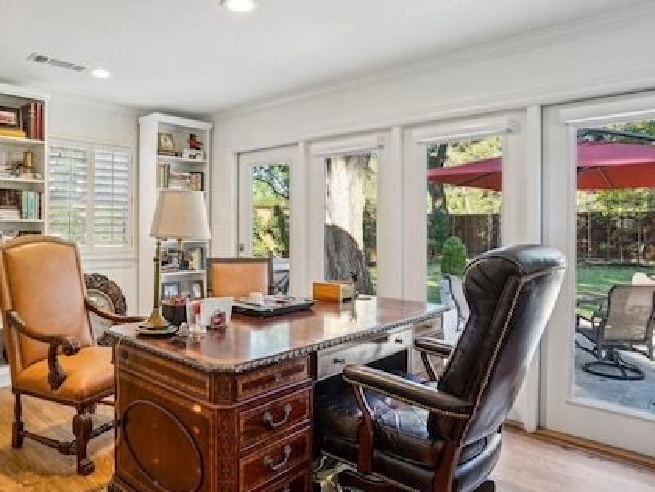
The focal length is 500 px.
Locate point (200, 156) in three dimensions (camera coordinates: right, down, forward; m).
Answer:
(-1.32, -0.92, 5.08)

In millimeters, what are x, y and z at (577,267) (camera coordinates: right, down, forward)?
(1458, 124, 3149)

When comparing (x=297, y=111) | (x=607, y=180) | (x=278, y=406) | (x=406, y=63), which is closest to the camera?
(x=278, y=406)

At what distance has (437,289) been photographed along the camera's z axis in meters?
3.72

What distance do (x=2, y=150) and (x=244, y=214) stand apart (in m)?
2.17

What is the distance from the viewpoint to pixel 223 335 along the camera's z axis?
6.73 ft

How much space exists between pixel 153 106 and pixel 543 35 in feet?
11.1

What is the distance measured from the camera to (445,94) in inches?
138

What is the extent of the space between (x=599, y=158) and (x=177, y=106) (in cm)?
355

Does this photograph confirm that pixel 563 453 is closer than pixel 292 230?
Yes

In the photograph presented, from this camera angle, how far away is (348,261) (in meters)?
4.22

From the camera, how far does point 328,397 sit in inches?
88.4

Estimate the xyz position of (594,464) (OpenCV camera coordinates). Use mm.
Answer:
(1382, 1139, 2837)

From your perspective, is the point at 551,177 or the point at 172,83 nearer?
the point at 551,177

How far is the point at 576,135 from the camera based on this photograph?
310cm

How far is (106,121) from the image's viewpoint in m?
4.54

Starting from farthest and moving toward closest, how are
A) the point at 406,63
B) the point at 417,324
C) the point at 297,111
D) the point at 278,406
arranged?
the point at 297,111, the point at 406,63, the point at 417,324, the point at 278,406

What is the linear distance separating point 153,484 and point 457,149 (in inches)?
109

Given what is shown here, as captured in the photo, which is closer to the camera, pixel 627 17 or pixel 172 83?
pixel 627 17

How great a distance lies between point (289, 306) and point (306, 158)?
212 cm

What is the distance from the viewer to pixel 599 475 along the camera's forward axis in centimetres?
272

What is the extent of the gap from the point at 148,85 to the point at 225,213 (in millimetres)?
1497

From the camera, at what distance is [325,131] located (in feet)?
13.6
